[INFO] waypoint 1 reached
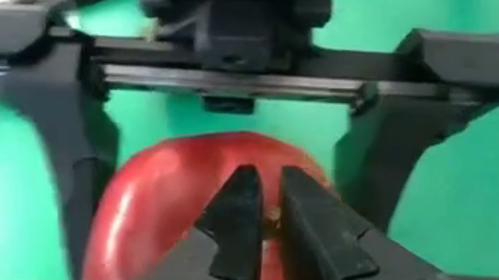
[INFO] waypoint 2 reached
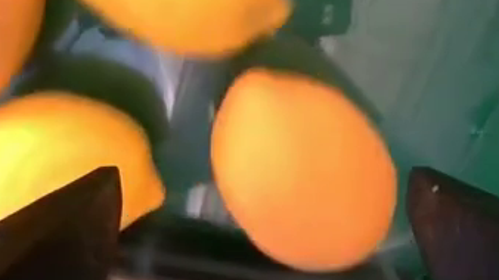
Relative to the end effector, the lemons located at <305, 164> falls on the right.
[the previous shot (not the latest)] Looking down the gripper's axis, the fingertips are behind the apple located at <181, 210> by 1.3 cm.
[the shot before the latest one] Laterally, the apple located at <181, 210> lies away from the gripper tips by 2.2 cm left.
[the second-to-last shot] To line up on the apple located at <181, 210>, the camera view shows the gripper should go down.
